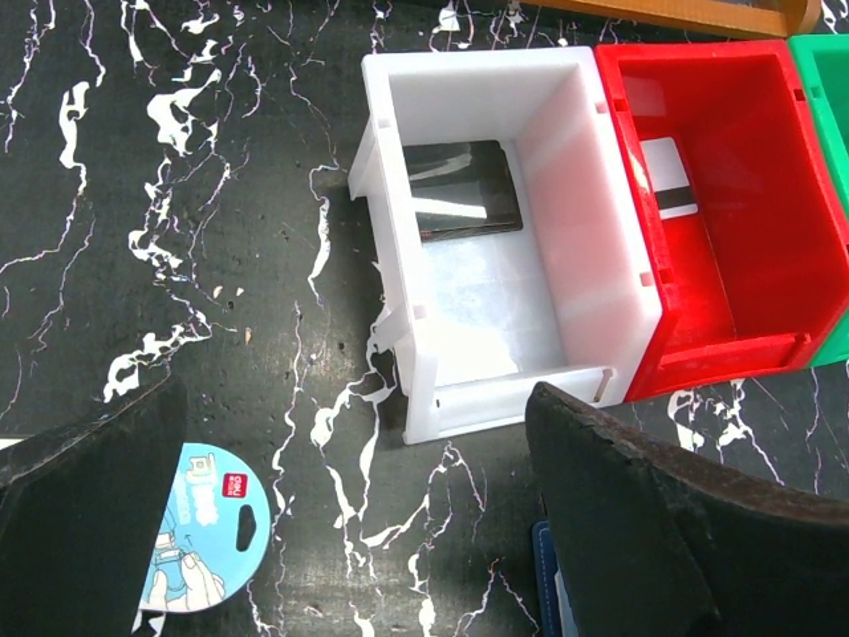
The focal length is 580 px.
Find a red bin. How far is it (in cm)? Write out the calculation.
Position in the image: (756, 262)
Opposite edges: (719, 45), (749, 375)
Apparent size = √((749 - 719)² + (375 - 45)²) = 331 px
Physical size ≈ 18.0 cm
Distance = focal length × physical size / apparent size = 580 × 18.0 / 331 = 31.5 cm
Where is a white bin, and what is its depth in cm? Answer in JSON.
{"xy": [525, 305], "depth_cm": 33.7}
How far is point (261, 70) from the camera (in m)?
0.340
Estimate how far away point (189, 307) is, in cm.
30.6
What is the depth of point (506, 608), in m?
0.303
